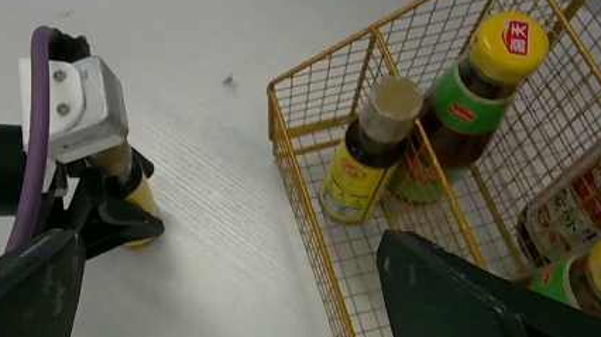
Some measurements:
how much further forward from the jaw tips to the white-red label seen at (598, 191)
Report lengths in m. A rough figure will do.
0.10 metres.

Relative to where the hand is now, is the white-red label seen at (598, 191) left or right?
Right.

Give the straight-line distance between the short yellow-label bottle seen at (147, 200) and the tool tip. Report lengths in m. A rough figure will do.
0.26 metres.

